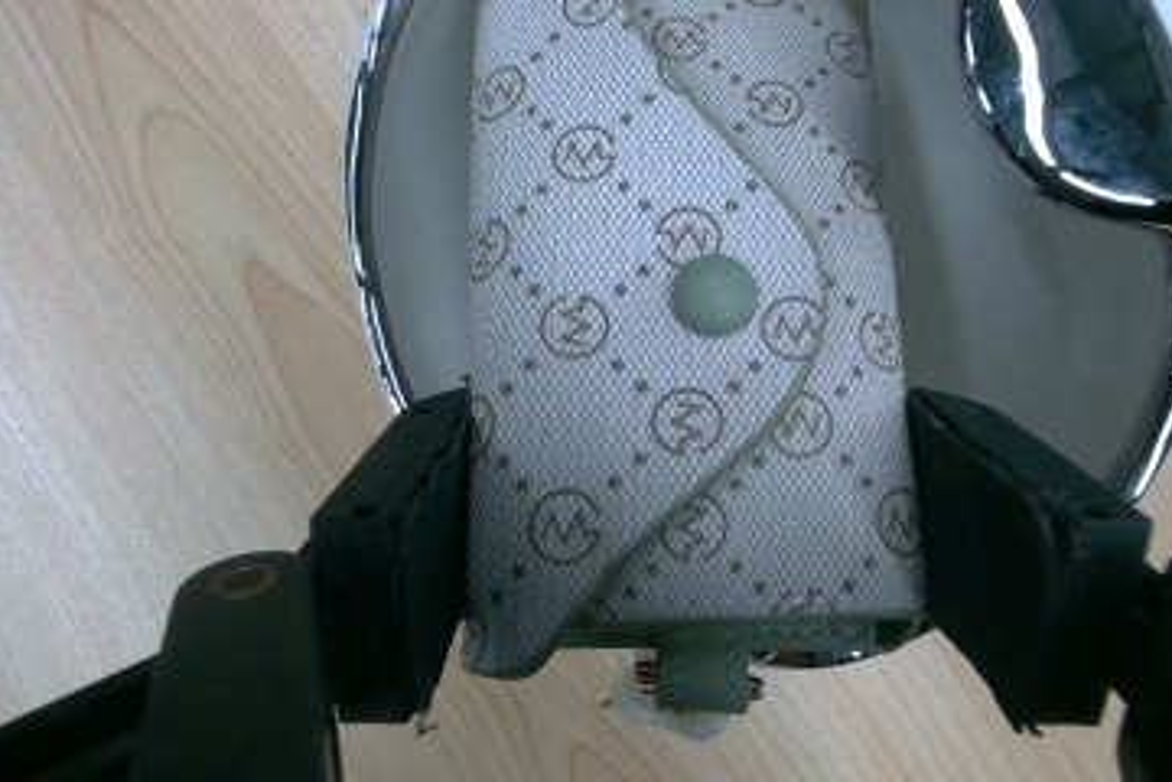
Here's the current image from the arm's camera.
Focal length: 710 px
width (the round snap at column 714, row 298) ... 1.0 cm.
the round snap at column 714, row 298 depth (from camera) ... 8.5 cm.
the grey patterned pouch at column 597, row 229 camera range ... 8.8 cm.
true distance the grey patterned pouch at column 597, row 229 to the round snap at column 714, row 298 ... 1.7 cm.
